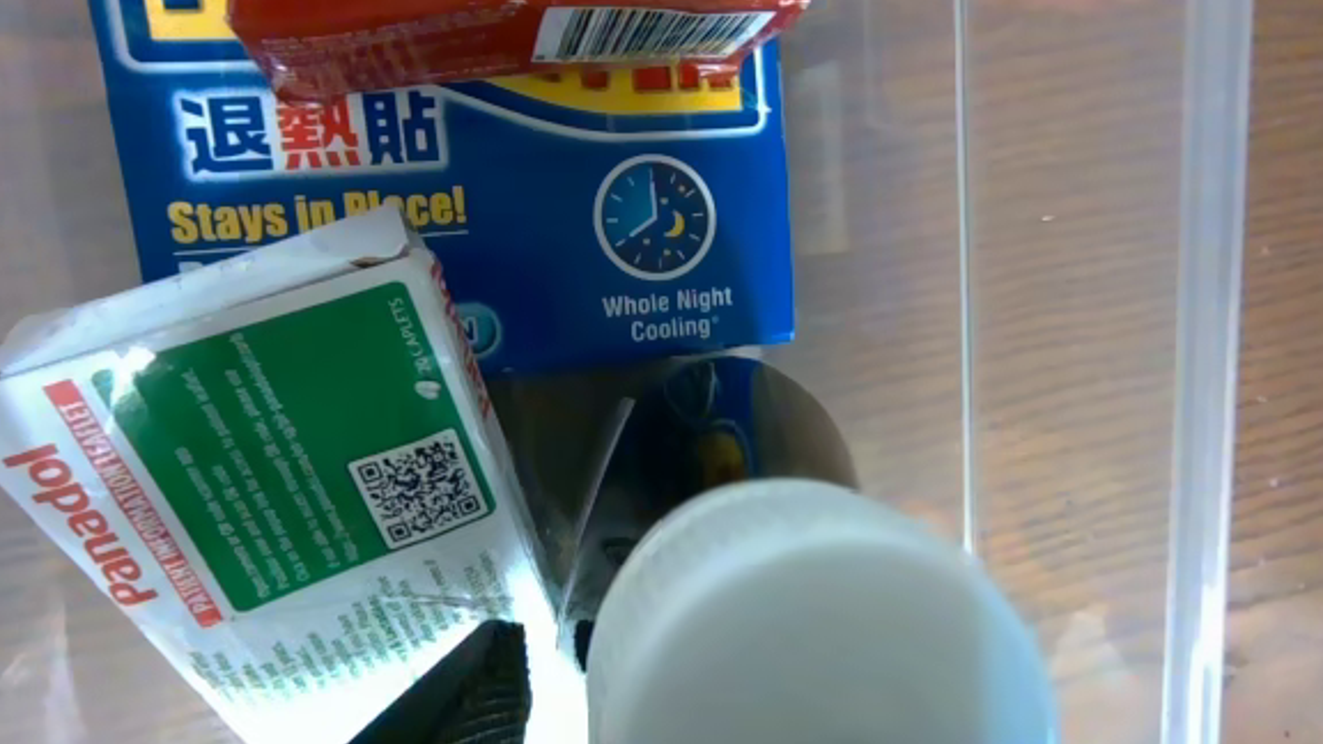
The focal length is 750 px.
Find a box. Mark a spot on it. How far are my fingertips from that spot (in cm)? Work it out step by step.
Where the fingertips would meet: at (659, 655), depth ≈ 9.5 cm
Box: at (586, 184), depth ≈ 11.9 cm
Ahead = object depth - fingertip depth = 11.9 - 9.5 = 2.4 cm
Right of the fingertips ≈ -1.2 cm
Down from the fingertips ≈ -6.7 cm
Straight-line distance = √(ahead² + right² + down²) = √(2.4² + (-1.2)² + (-6.7)²) = 7.2 cm
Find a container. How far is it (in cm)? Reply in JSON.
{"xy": [1016, 106], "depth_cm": 17.3}
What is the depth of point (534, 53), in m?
0.10
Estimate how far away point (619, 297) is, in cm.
12.4
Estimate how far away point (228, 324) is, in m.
0.08
